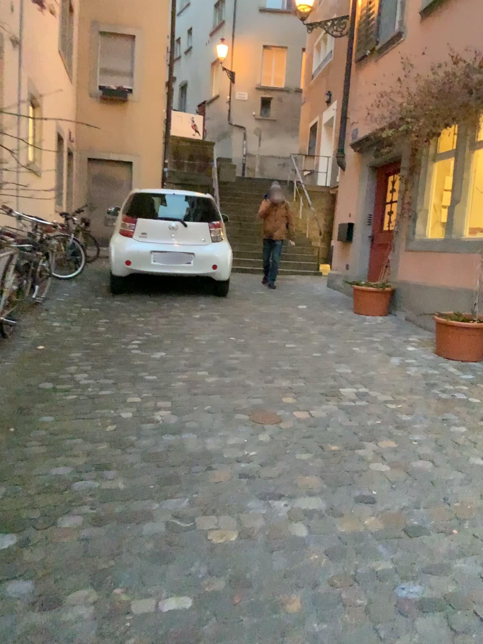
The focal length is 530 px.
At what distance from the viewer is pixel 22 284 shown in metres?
4.69

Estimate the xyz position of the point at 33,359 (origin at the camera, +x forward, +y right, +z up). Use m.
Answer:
(4.13, -1.61, -0.35)

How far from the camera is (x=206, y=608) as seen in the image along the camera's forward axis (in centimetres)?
169

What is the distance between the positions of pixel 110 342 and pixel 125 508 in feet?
8.77

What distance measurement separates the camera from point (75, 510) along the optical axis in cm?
220

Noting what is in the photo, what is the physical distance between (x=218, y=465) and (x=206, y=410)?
0.74 m

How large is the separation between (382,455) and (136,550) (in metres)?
1.43

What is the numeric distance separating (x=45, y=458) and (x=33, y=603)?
1.01m

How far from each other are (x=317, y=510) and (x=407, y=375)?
2263 millimetres

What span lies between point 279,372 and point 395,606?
98.1 inches

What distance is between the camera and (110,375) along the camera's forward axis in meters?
3.91

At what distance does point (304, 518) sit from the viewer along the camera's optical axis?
2.21 metres

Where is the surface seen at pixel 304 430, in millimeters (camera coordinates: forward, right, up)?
(3107, 371, -670)

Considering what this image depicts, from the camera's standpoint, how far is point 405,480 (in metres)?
2.57

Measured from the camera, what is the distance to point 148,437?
291 cm

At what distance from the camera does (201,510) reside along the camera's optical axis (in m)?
2.23

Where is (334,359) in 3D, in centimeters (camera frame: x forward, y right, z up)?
(458, 81, -38)

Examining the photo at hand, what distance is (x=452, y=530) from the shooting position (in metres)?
2.17
